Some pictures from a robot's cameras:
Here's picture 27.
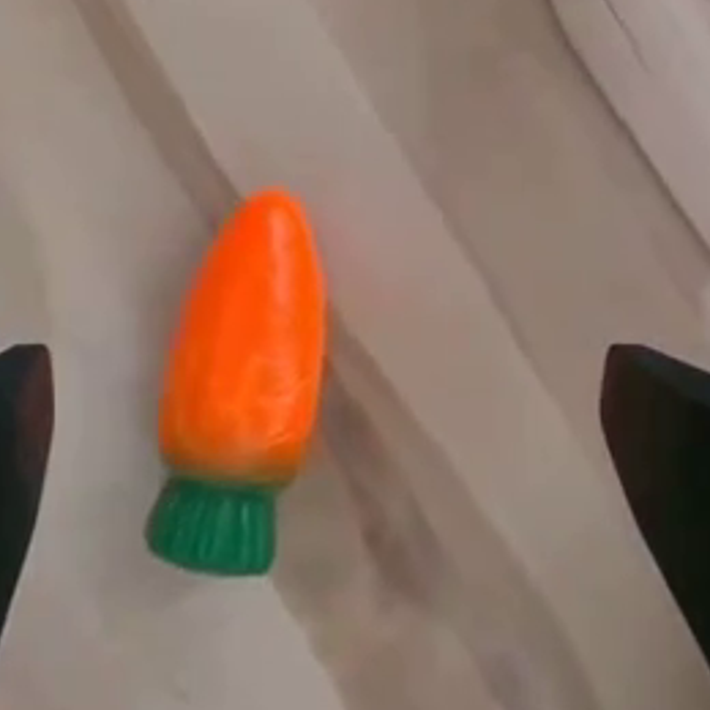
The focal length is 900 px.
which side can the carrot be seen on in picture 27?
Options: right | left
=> left
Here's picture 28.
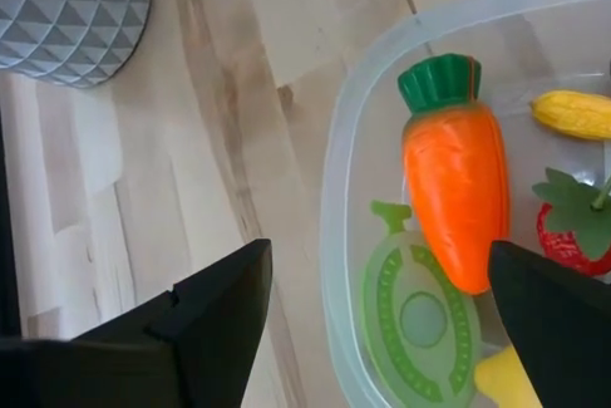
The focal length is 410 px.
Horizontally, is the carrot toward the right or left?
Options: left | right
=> right
